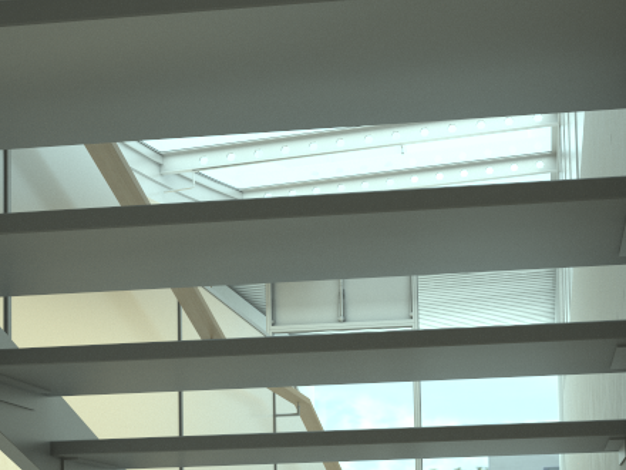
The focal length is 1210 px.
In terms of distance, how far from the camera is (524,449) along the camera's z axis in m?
3.27

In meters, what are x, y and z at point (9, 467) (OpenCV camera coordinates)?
(-2.55, 1.95, 10.19)

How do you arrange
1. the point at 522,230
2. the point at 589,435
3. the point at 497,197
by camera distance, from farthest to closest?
1. the point at 589,435
2. the point at 522,230
3. the point at 497,197

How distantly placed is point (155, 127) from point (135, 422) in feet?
6.24

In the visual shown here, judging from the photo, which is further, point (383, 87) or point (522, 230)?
point (522, 230)

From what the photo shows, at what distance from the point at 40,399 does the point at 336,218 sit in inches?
51.5

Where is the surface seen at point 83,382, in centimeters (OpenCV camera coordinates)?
(-57, 37, 303)

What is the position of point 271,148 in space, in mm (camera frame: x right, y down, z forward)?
(-433, -874, 13520)

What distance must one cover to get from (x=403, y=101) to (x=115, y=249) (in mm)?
668

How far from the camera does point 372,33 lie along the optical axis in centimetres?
188

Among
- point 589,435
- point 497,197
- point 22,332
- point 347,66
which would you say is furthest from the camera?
point 22,332

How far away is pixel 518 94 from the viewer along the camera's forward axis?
210cm

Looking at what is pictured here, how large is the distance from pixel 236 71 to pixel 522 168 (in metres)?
12.9

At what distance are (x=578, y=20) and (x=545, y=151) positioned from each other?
1298 centimetres

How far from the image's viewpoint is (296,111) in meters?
2.18

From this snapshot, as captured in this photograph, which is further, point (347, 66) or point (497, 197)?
point (497, 197)

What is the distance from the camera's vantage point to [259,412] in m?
5.62

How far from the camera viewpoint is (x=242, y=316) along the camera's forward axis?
5436 mm

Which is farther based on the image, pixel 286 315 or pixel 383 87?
pixel 286 315

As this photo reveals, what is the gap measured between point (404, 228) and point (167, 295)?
2.23 m

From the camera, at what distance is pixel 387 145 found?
43.6ft

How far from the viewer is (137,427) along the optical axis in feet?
13.0

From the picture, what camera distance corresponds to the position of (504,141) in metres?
14.1
